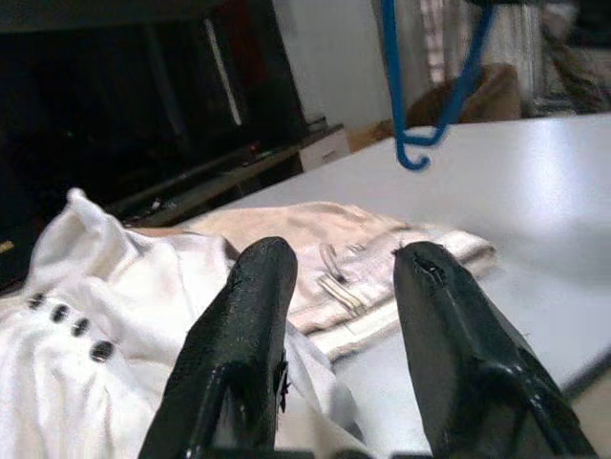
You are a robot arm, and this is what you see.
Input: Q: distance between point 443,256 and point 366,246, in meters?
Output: roughly 0.30 meters
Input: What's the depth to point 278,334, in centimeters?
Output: roughly 8 centimeters
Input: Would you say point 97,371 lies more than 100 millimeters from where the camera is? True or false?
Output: true
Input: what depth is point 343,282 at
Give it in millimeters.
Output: roughly 334 millimeters
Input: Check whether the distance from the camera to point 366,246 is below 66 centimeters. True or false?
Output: true
